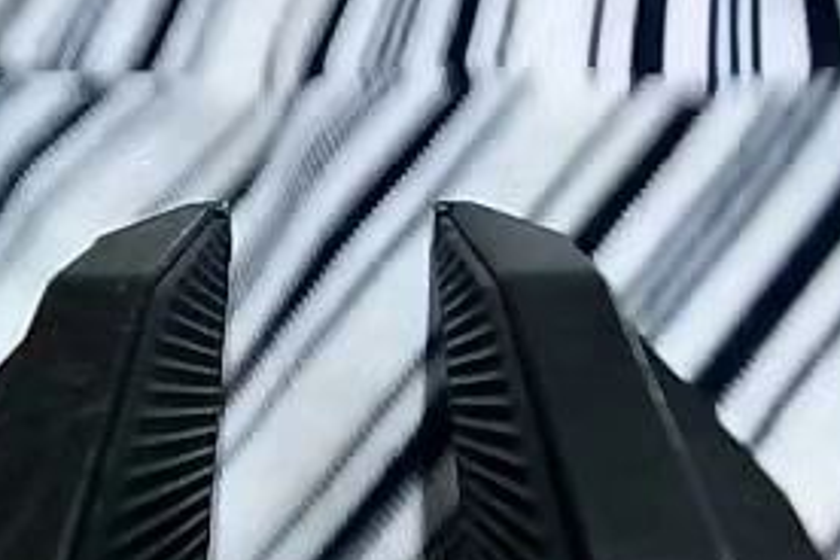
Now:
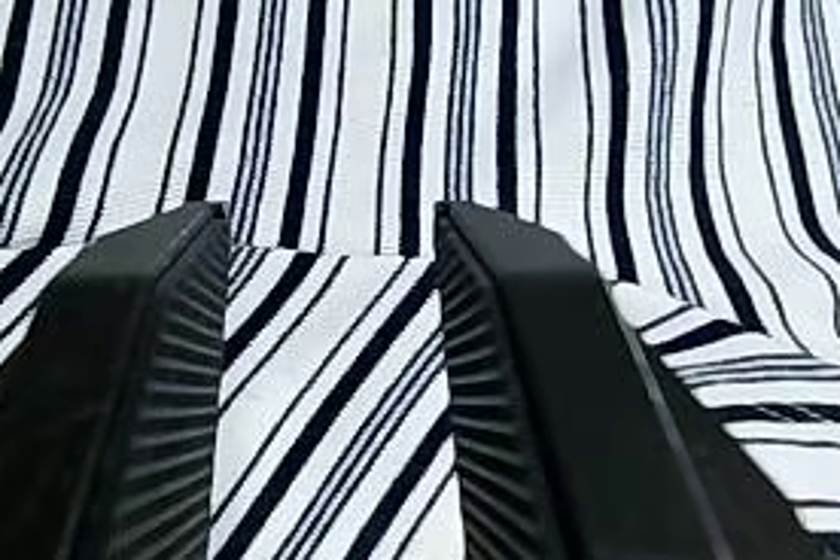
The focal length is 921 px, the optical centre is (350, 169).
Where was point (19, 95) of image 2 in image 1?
hidden
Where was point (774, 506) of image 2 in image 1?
on the gripper
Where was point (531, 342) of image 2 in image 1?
on the gripper
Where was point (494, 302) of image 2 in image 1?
on the gripper
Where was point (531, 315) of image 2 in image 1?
on the gripper
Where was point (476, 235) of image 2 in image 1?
on the gripper
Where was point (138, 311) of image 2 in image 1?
on the gripper
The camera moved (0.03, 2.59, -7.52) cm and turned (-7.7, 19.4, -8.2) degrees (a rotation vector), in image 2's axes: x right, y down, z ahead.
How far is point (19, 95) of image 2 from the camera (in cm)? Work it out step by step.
In image 1: hidden, so can't triangulate
Depth by eye: about 15.8 cm
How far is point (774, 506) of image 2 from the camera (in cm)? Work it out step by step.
In image 1: it moves with the camera, so can't triangulate
Depth by eye: about 5.9 cm
